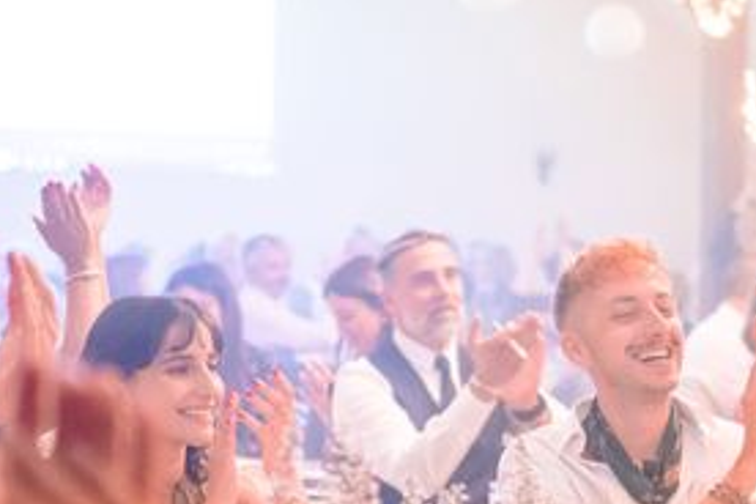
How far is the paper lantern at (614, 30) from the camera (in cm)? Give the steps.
Edges: (583, 31), (646, 31)
Physical span ≈ 33.2 cm
Apparent span = 646 - 583 = 63 px
Focal length ≈ 1940 px
Distance = focal length · physical span / apparent span = 1940 · 33.2 / 63 = 1022.3 cm
